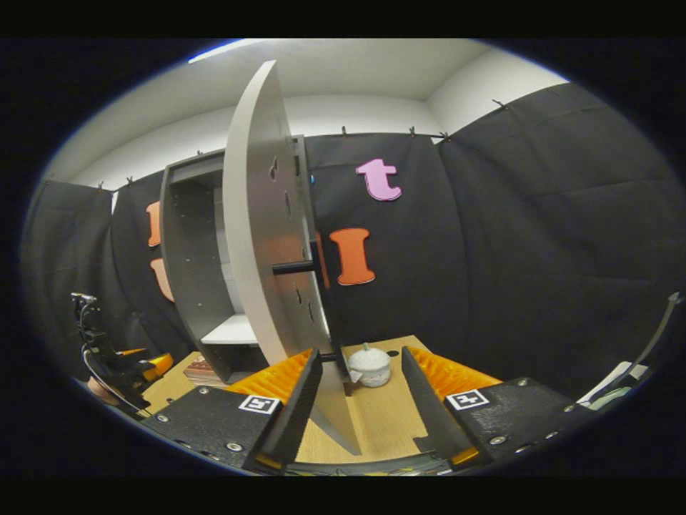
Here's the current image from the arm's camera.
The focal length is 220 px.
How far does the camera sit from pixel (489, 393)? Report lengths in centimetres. 5.5 centimetres
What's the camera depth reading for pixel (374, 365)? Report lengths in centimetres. 55.1 centimetres
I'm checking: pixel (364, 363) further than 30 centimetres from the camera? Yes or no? Yes
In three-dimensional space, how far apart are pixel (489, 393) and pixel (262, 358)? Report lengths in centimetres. 89.9 centimetres
